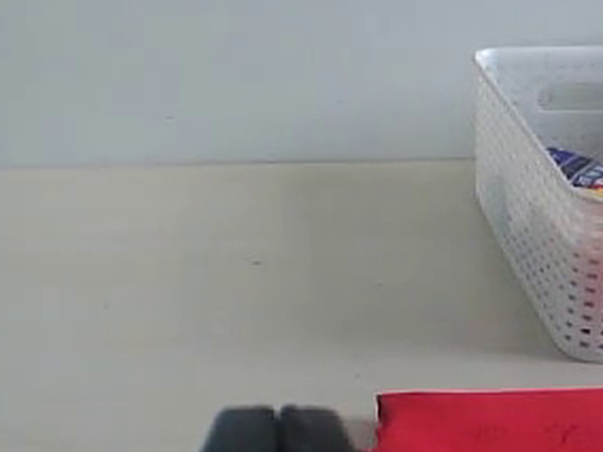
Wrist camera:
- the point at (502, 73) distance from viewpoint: 24.7 inches
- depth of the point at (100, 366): 19.0 inches
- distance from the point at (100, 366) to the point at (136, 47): 9.1 inches
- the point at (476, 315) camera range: 20.6 inches
